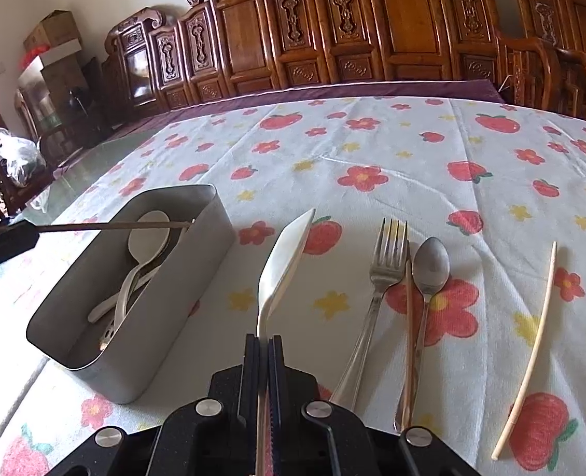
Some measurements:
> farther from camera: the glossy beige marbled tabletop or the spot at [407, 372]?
glossy beige marbled tabletop not found
> Does this frame include the strawberry-print tabletop? Reply YES or NO.
YES
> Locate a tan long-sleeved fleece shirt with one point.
not in this picture
> Report the point-to-point distance between the spot at [495, 455] and the grey metal utensil box at [182, 291]. (Unit: mm)
243 mm
> depth of the cream plastic spoon at [283, 260]
(Unit: mm)
136 mm
